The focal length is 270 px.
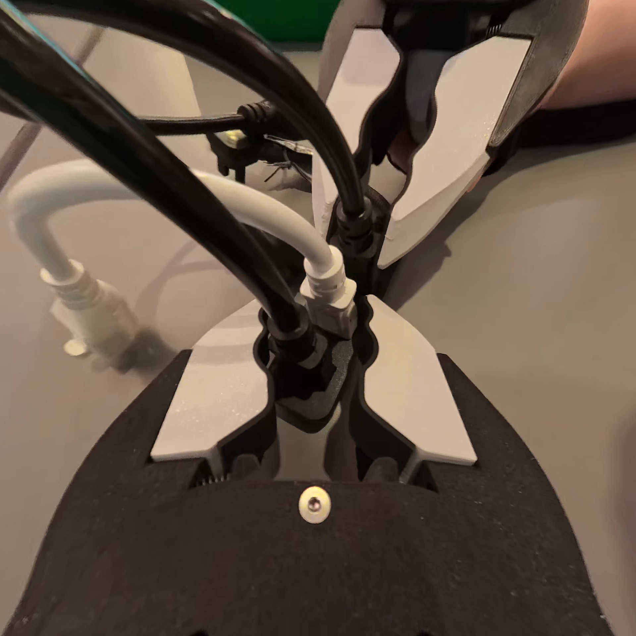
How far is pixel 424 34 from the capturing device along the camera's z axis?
117mm

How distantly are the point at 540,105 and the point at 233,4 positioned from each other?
1.087 ft

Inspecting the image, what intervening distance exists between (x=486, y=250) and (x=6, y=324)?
336 millimetres

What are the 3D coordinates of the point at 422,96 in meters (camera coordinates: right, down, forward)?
(0.052, -0.110, 0.133)

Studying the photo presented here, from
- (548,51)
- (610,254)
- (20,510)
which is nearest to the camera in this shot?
(548,51)

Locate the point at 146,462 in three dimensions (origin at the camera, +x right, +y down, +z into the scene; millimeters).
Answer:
(-38, 32, 59)

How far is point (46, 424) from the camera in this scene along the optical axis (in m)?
0.15

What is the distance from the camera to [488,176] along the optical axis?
215mm

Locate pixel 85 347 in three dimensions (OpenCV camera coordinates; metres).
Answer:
(-0.133, 0.017, 0.153)

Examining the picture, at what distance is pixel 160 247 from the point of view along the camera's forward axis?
20.4 centimetres

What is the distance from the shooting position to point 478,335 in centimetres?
16.2

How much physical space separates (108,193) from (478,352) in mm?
180

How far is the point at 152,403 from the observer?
72mm

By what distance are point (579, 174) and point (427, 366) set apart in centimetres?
24.7

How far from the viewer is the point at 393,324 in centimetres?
10.7

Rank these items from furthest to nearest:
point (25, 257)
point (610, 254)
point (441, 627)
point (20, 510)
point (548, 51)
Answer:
point (25, 257), point (610, 254), point (20, 510), point (548, 51), point (441, 627)

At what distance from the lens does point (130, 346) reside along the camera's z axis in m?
0.17

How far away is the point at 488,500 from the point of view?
5.4 cm

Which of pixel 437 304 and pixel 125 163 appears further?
pixel 437 304

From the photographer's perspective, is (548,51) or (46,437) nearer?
(548,51)

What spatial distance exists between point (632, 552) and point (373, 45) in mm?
249

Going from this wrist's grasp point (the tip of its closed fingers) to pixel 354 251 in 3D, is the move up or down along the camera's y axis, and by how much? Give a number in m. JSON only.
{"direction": "up", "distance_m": 0.020}

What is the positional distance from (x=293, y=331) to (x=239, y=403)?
28 mm

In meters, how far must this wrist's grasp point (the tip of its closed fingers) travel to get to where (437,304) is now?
0.08

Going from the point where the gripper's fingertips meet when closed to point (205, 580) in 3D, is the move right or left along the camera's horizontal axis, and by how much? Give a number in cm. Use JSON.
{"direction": "left", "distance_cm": 1.6}

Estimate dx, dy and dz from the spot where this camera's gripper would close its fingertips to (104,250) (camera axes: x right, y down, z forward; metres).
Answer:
(-0.164, -0.044, 0.062)

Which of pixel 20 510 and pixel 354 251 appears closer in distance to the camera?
pixel 354 251
